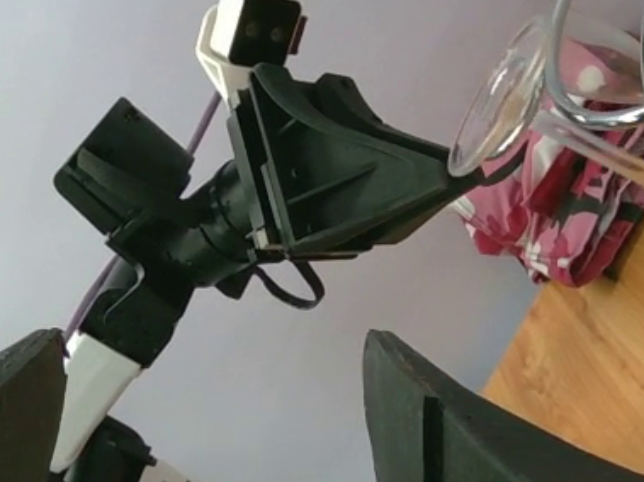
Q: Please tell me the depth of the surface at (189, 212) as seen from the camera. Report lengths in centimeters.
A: Somewhere near 43 cm.
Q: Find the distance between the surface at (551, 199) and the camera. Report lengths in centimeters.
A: Looks like 79 cm.
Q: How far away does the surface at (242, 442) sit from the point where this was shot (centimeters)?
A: I'd say 100 cm.
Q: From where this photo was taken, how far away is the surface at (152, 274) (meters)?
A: 0.45 m.
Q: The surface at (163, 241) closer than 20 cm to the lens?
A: No.
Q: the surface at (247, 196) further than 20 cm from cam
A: Yes.
